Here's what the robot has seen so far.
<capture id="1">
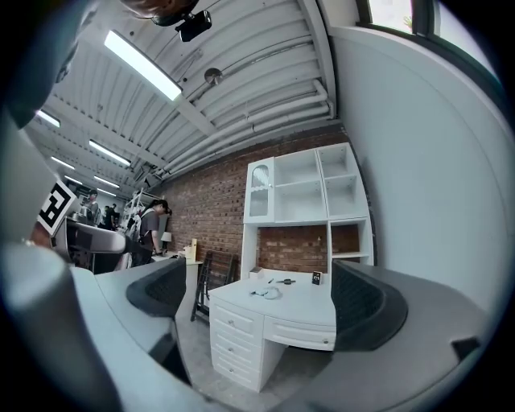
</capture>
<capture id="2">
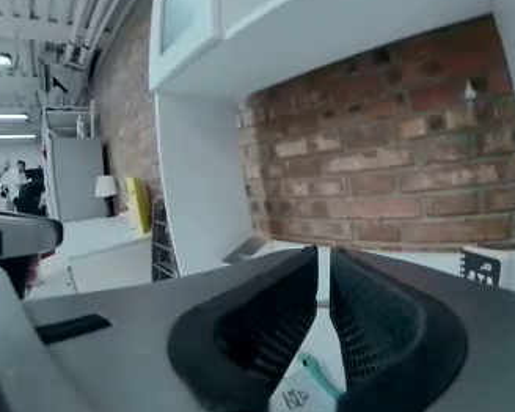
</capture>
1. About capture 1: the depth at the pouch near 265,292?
~0.63 metres
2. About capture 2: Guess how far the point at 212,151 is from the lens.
~0.66 metres
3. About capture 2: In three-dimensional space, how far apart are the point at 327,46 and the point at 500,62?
~0.35 metres
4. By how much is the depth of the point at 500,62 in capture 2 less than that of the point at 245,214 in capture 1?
0.88 metres
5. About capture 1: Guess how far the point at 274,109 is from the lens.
~1.20 metres
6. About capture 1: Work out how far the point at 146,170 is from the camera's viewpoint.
~2.76 metres
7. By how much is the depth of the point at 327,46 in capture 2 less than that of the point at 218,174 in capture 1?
1.62 metres
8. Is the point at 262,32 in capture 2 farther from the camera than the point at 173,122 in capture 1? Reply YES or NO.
NO
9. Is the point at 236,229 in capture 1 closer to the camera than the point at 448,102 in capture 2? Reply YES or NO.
NO
